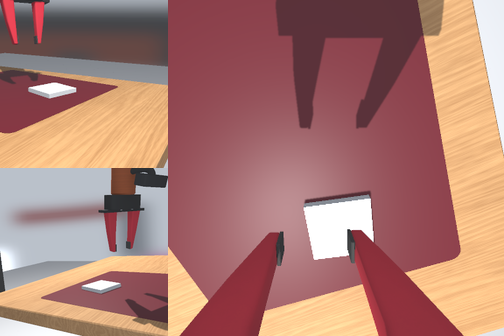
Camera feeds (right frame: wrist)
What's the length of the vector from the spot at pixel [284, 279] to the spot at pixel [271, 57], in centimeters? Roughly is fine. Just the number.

27

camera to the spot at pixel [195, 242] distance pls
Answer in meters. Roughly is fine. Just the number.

0.27

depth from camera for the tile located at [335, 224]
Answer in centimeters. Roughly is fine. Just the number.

26

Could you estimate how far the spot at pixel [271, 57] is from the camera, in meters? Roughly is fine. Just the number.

0.20

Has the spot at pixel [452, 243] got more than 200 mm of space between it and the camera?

yes

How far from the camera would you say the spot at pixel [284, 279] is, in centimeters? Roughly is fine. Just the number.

30

